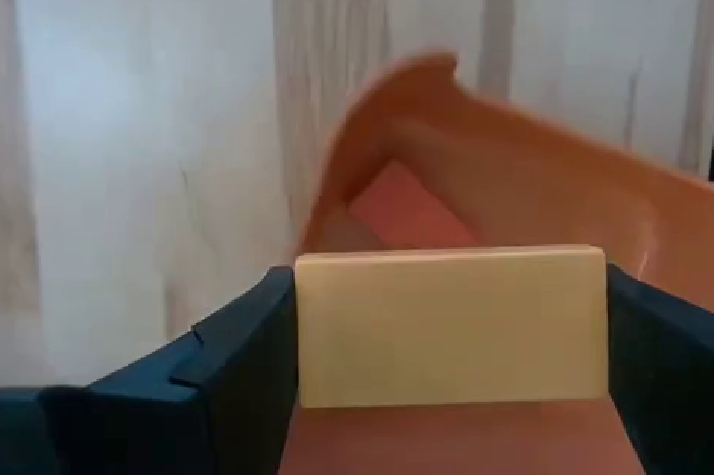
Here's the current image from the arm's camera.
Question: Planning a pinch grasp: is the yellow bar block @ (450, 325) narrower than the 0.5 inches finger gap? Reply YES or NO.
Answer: NO

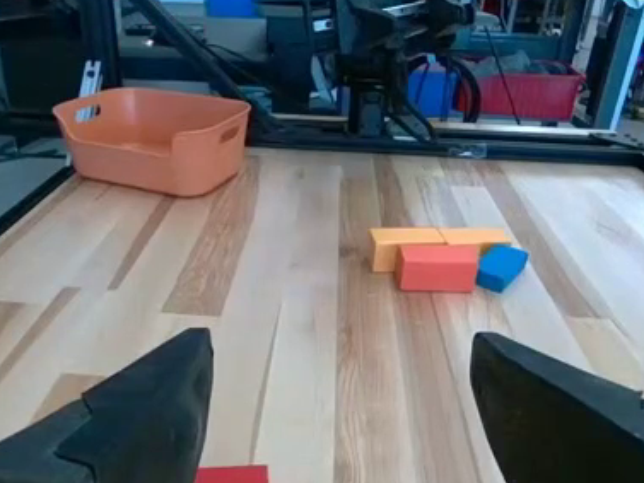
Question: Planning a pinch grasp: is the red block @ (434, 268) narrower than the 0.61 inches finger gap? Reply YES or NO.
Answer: NO

